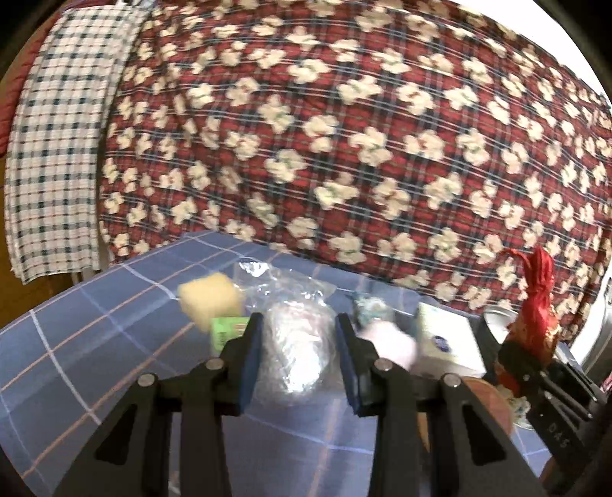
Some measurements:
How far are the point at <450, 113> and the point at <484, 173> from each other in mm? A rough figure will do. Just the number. 133
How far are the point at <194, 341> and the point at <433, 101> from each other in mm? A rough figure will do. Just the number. 538
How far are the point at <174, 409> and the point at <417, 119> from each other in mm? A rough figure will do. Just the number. 485
